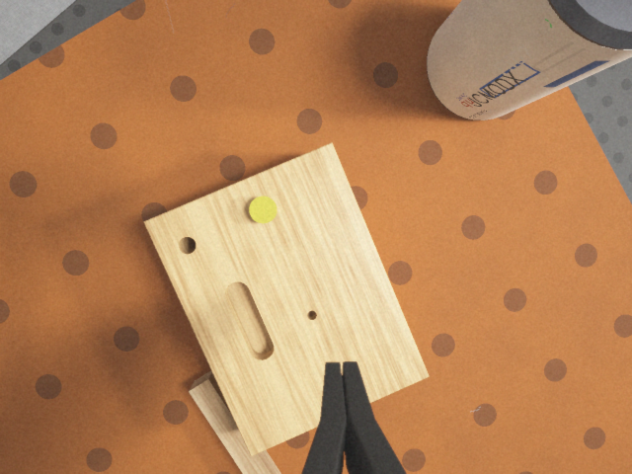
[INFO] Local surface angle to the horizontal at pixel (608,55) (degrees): 90 degrees
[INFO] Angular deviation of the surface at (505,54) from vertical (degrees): 0 degrees
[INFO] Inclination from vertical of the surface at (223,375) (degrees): 90 degrees
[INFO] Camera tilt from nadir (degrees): 5 degrees
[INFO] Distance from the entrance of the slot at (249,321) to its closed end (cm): 1 cm
